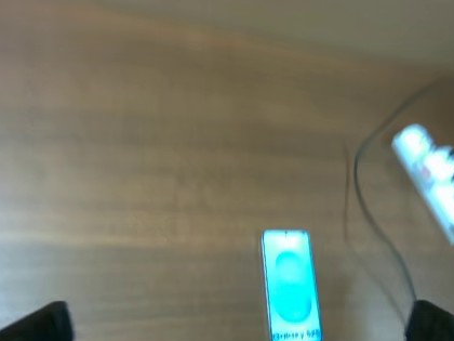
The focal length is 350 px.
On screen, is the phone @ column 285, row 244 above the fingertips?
yes
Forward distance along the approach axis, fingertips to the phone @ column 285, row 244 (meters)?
around 0.333 meters
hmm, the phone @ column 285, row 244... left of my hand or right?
right
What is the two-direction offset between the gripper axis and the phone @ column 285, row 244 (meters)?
0.060 meters right; 0.199 meters down
